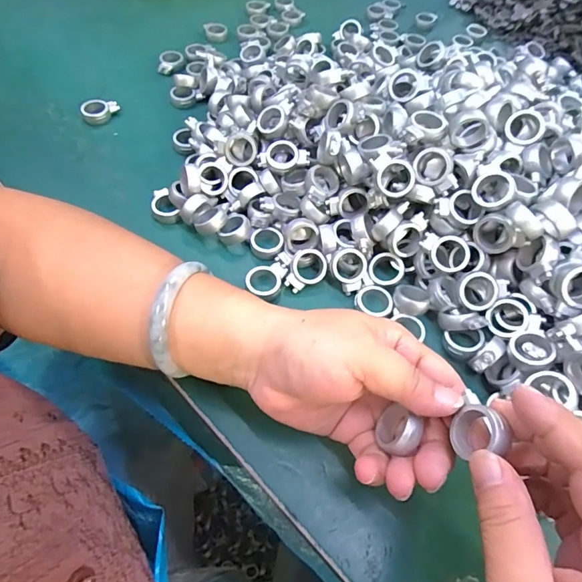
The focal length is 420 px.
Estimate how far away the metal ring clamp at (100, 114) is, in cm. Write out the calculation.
Edges: (79, 108), (121, 108)
Real size ~ 4.0 cm
Apparent size = 121 - 79 = 42 px
Distance from the camera = focal length * real size / apparent size = 420 * 4.0 / 42 = 40.0 cm
